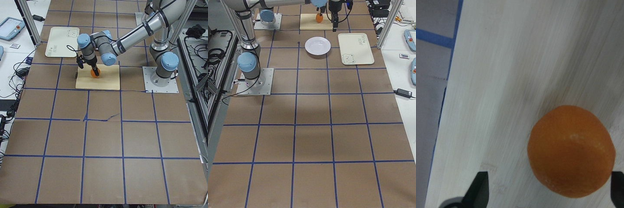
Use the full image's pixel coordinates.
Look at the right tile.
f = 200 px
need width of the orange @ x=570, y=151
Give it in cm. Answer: Roughly 6.8 centimetres
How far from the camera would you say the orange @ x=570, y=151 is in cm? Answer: Roughly 14.3 centimetres
